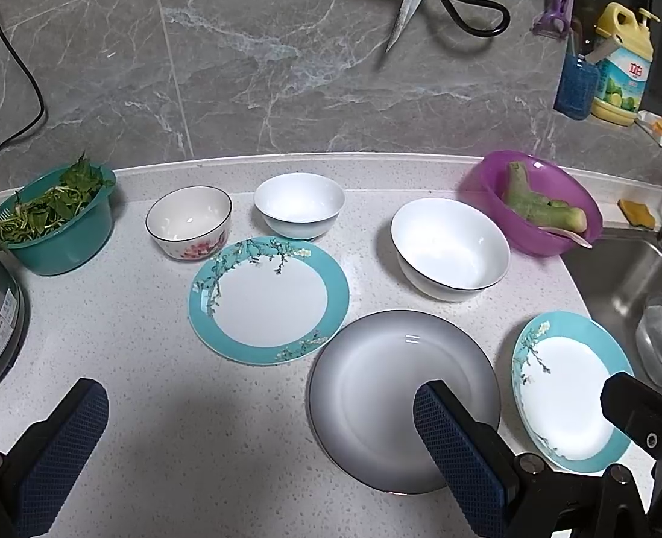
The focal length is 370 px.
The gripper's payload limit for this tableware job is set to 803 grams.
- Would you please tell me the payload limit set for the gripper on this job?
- The gripper's payload limit is set to 803 grams.
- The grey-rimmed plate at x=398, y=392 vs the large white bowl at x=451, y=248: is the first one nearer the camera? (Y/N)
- Y.
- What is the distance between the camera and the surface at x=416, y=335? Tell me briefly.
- 400 millimeters, roughly.
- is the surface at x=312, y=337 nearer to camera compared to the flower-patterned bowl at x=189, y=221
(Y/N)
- Y.
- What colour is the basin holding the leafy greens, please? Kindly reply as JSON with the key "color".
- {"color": "teal green"}
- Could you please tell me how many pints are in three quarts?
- Six pints
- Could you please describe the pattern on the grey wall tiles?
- White marble-like veins
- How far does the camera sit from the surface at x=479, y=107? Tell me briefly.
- Somewhere near 464 millimeters.
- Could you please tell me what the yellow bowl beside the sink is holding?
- The bowl beside the sink is purple, not yellow, and it holds a green vegetable.
